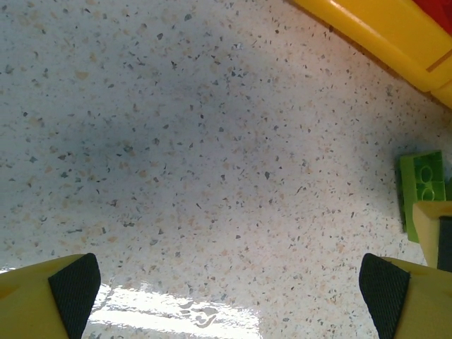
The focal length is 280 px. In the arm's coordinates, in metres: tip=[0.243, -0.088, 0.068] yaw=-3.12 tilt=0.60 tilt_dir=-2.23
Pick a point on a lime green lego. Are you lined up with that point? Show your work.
Lime green lego: at (421, 169)
Going straight down, the gripper lands at: (187, 231)
Gap right in the picture ≈ 0.168 m
Gap up in the picture ≈ 0.032 m
Picture right, in the arm's axes = (cos(yaw), sin(yaw)) = (cos(-3.12), sin(-3.12)) = (-1.000, -0.022)
Picture up, in the arm's axes = (-sin(yaw), cos(yaw)) = (0.022, -1.000)
Move = gap right * picture right + gap up * picture up = 0.168 * (-1.000, -0.022) + 0.032 * (0.022, -1.000) = (-0.167, -0.036) m
New position = tip + move = (0.243, -0.088) + (-0.167, -0.036) = (0.076, -0.124) m
Distance to move = sqrt((-0.167)^2 + (-0.036)^2) = 0.171 m
Lined up (within 0.02 m)? 0.171 >= 0.02, so no
